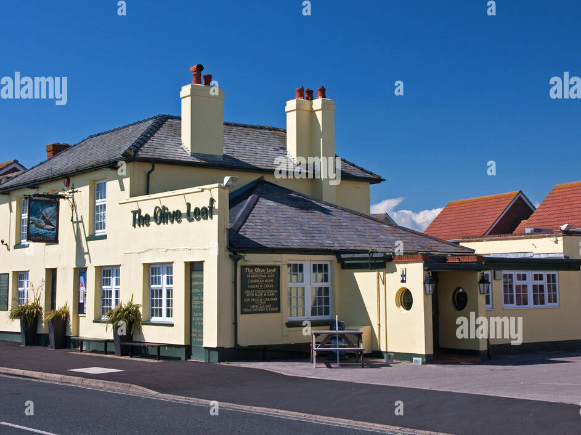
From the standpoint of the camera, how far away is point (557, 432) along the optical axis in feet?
32.1

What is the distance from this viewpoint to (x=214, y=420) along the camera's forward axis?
10977mm

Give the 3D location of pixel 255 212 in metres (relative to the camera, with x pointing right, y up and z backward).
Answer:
(-1.02, 0.15, -22.30)

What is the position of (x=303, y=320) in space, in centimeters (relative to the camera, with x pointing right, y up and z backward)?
(36, -288, -2111)

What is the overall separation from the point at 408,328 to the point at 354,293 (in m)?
2.34

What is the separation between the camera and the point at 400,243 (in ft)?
77.0

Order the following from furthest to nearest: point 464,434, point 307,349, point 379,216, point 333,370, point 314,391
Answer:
point 379,216 > point 307,349 > point 333,370 > point 314,391 > point 464,434

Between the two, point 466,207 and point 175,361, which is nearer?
point 175,361

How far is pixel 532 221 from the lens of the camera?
4092cm

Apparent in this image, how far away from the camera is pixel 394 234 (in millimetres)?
24126

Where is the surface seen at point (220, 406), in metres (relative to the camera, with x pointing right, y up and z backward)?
(-1.18, -3.20, -12.85)

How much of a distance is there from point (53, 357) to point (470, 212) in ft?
98.7

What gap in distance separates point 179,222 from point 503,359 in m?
9.66

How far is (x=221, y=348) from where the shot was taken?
19612mm

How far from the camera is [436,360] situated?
65.5 ft

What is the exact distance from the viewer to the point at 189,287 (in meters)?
20.7

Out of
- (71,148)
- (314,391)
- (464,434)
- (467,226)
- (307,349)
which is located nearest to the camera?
(464,434)

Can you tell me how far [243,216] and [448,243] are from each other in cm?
830

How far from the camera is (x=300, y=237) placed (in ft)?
71.0

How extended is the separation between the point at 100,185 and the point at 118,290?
12.3 feet

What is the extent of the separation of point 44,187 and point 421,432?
22.0 m

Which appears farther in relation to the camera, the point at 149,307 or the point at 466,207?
the point at 466,207

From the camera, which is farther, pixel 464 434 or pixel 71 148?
pixel 71 148
